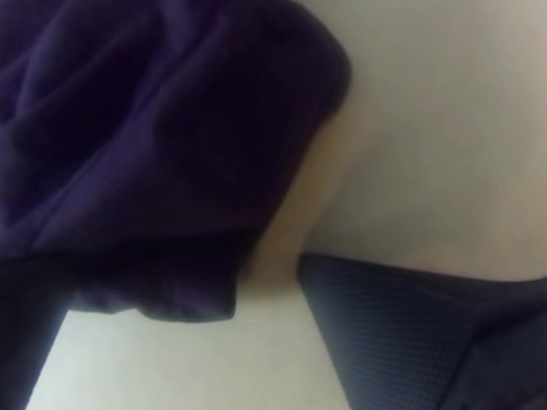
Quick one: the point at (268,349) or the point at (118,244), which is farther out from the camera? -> The point at (268,349).
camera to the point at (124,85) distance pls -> 10.5 cm.
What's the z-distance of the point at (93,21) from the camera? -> 10.3 cm.
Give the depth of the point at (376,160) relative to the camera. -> 11.9 cm.
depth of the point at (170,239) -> 10.1 cm.
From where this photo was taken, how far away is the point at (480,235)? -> 10.8 cm.
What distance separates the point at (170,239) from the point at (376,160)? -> 7.4 cm.
